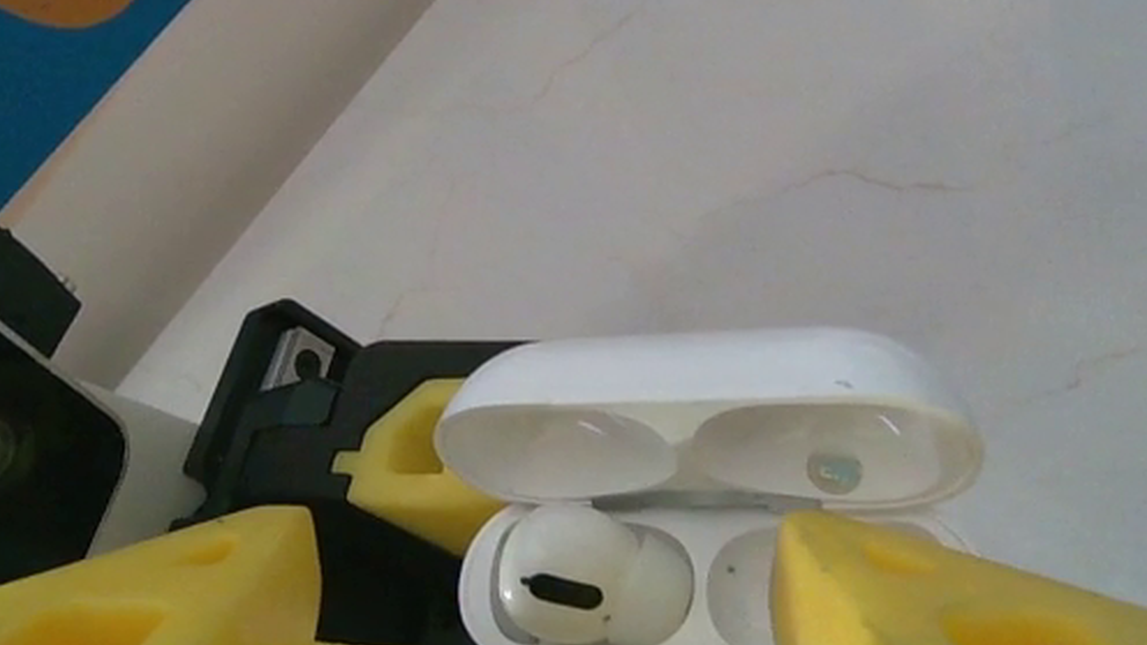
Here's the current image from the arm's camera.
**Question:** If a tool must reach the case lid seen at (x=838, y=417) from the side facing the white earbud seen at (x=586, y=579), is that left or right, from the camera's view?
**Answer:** left

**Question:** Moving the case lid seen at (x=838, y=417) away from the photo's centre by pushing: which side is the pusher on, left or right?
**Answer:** left

